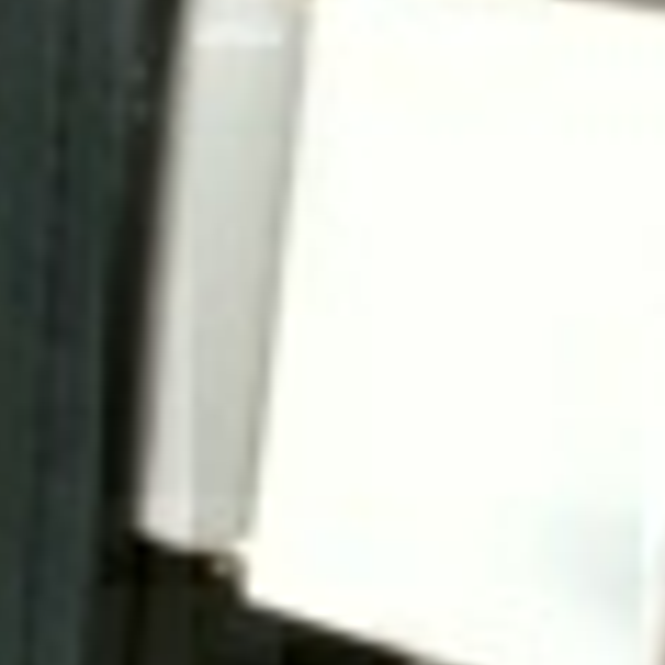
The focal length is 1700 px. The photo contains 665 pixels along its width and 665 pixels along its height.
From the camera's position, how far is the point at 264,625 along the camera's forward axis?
0.146 m

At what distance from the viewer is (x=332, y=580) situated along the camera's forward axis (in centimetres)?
11.9

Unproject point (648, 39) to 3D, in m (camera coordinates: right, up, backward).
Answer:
(0.019, 0.017, -0.102)

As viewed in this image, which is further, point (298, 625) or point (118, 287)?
point (298, 625)

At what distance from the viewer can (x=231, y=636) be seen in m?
0.143

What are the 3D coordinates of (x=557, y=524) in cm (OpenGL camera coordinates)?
(1.5, -1.2, -11.0)

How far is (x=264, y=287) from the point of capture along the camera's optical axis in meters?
0.120

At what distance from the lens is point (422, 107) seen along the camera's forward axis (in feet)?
0.358

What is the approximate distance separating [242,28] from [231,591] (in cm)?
4.8

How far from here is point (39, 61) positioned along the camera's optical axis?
122 mm

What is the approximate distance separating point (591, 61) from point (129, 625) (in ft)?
0.190

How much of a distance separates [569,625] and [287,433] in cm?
2.3

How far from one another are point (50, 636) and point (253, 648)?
0.021 m

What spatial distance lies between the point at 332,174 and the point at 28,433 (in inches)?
1.31

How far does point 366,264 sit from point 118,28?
0.023 m

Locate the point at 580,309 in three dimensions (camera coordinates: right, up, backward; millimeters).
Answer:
(16, 1, -107)

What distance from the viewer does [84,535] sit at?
0.421ft

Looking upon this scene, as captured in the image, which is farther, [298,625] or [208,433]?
[298,625]

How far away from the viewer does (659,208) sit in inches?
4.08

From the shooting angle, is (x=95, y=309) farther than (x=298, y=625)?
No

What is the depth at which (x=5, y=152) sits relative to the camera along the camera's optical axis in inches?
4.93
